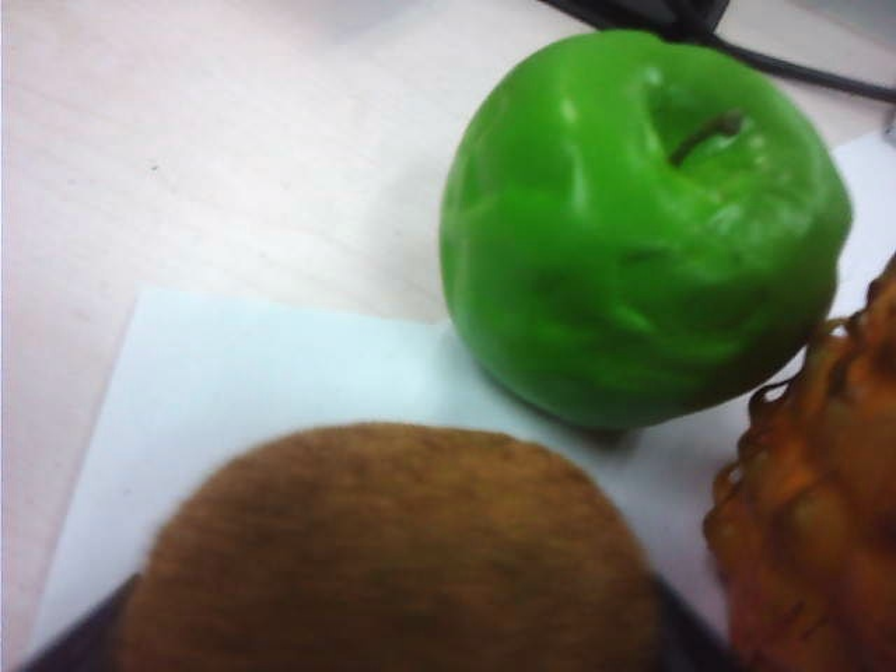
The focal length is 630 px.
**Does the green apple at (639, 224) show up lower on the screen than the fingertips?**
No.

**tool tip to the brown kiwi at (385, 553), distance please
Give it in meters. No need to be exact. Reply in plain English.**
Something like 0.02 m.

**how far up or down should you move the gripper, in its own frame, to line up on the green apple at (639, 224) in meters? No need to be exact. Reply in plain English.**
Offset is 0.04 m up.

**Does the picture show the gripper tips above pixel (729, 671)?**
Yes.

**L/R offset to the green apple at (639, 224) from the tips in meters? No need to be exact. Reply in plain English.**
0.04 m right to line up with the green apple at (639, 224).

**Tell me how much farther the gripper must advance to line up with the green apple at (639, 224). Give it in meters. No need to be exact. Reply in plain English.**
Approximately 0.03 m.

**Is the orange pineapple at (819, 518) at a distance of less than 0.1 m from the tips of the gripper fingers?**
Yes.

